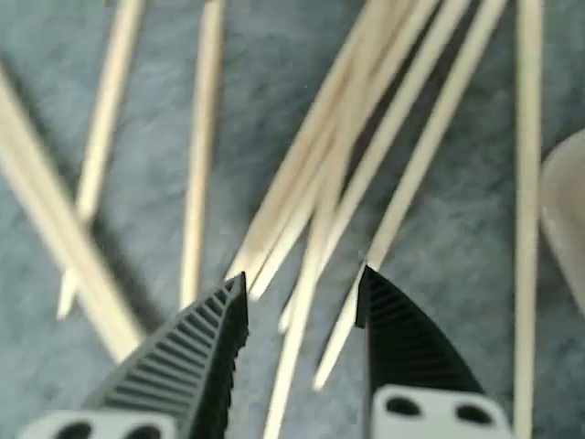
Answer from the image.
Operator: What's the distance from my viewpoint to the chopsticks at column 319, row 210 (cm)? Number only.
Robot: 13.7
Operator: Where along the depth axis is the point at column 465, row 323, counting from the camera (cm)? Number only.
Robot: 14.2
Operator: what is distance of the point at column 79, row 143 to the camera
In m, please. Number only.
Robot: 0.143
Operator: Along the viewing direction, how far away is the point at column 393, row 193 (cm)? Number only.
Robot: 13.3
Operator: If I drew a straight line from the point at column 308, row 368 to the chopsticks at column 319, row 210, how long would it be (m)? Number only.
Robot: 0.061
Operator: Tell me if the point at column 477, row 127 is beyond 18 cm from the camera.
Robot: No
